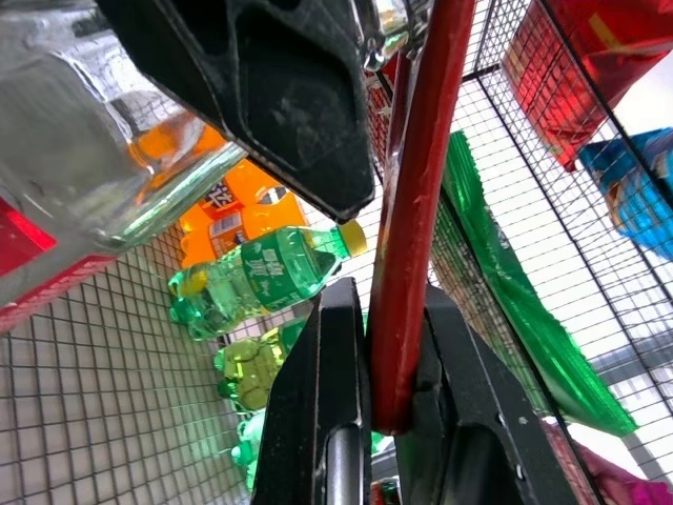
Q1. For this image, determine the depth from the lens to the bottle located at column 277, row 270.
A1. 0.308 metres

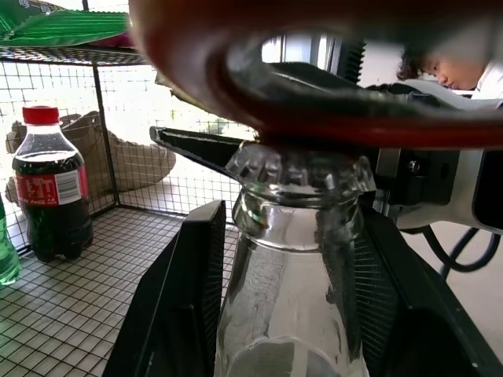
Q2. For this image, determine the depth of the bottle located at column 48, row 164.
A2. 0.286 metres

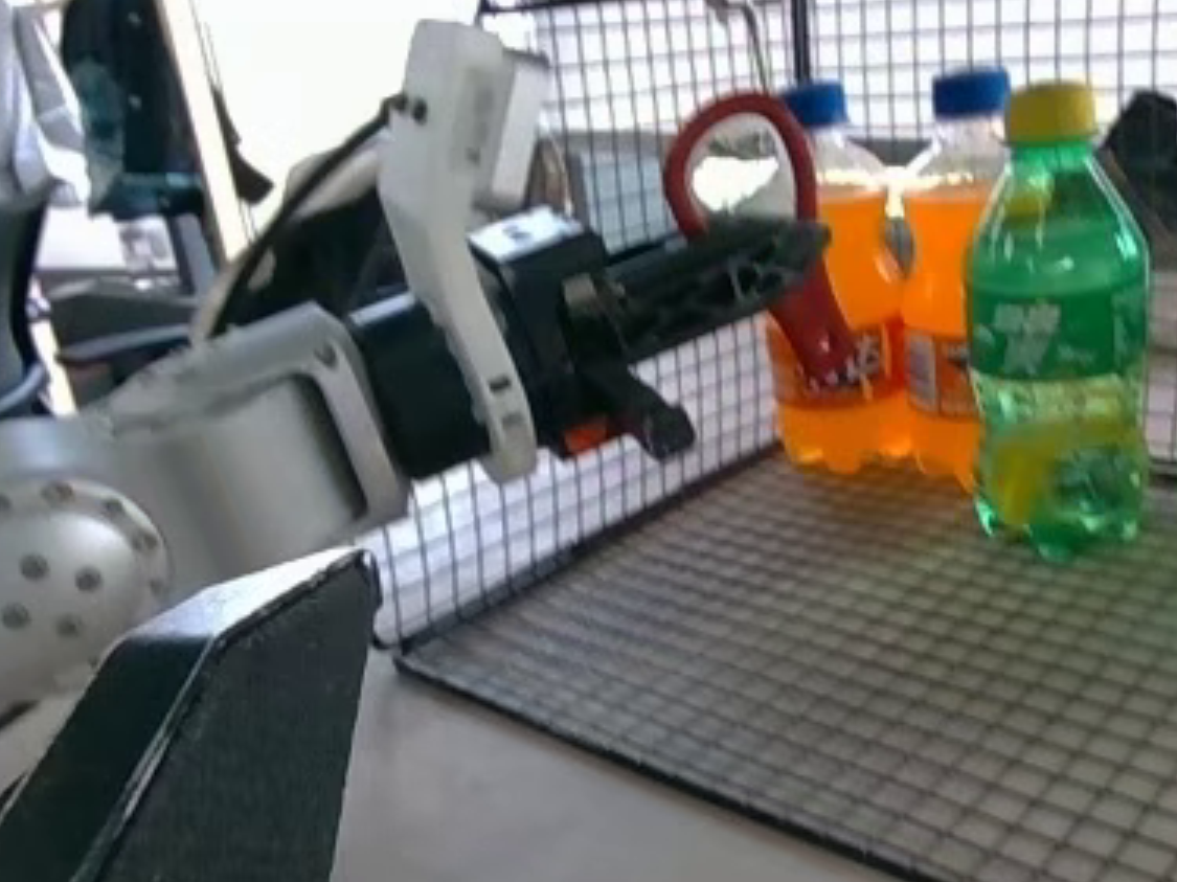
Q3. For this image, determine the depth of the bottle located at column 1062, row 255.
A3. 0.400 metres

